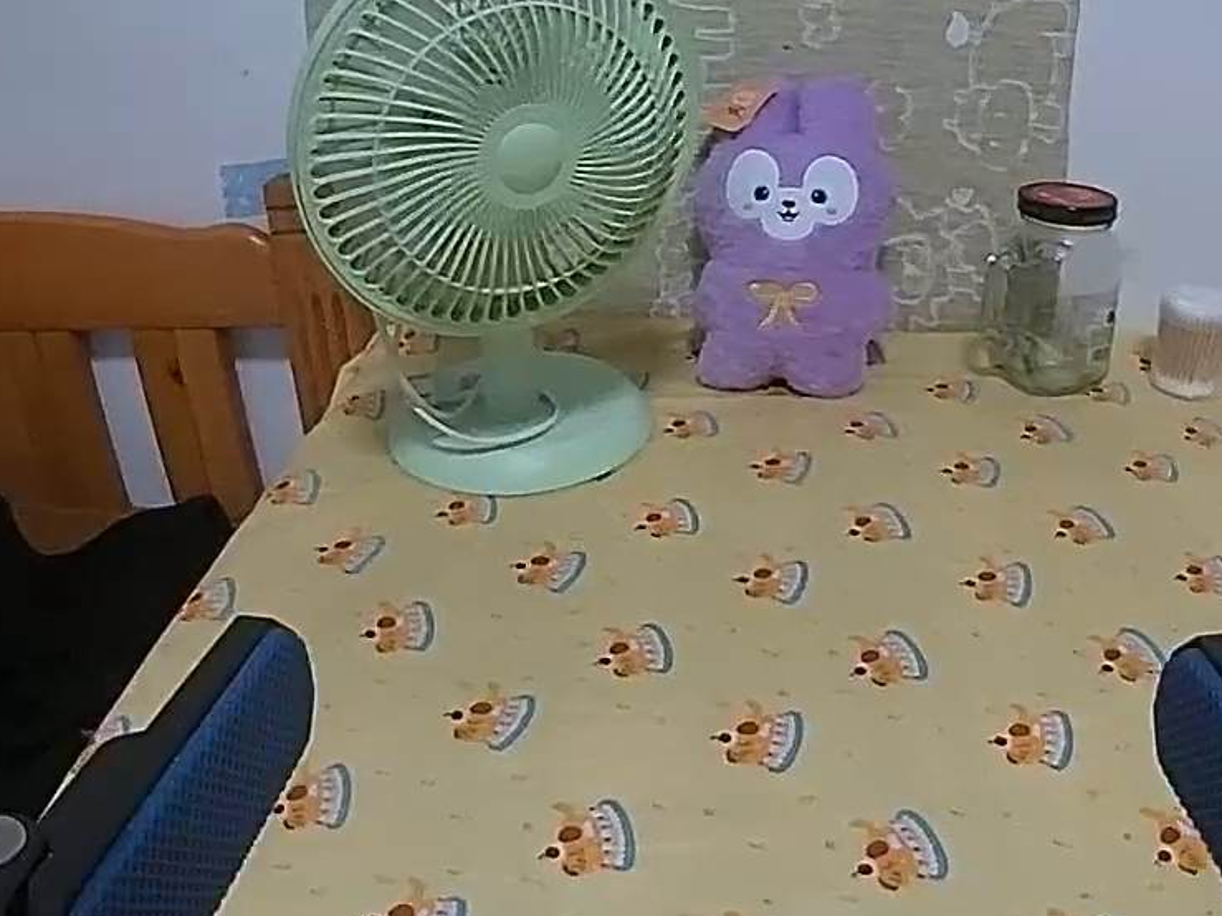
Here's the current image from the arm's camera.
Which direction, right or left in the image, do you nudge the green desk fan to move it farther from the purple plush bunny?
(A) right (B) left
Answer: B
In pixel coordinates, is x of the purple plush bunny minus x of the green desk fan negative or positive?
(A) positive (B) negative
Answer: A
